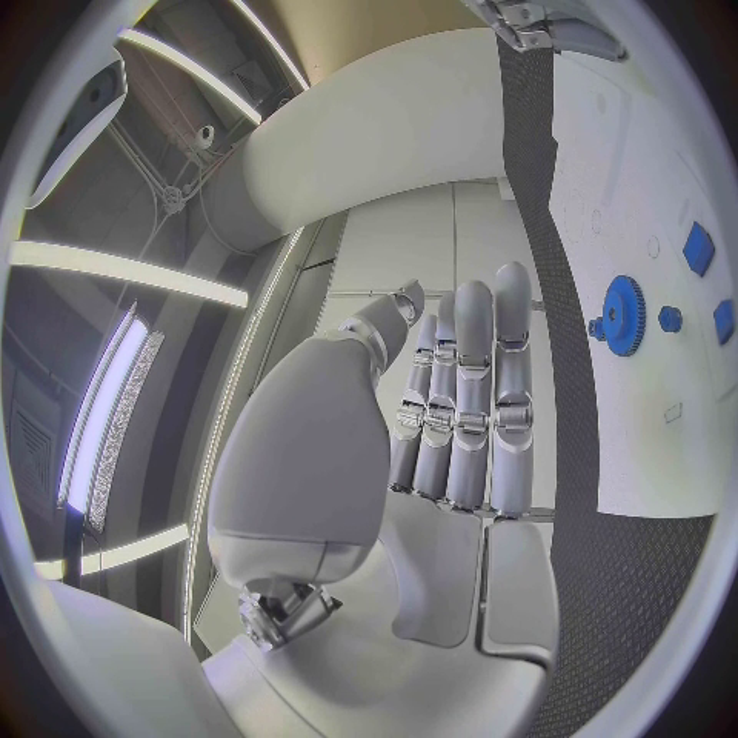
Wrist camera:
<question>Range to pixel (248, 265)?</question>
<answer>~1788 mm.</answer>
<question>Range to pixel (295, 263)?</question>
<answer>~2008 mm.</answer>
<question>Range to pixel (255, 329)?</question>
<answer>~1612 mm.</answer>
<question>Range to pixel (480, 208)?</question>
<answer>~1245 mm.</answer>
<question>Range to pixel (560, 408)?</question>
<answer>~279 mm.</answer>
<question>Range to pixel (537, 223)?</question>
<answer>~325 mm.</answer>
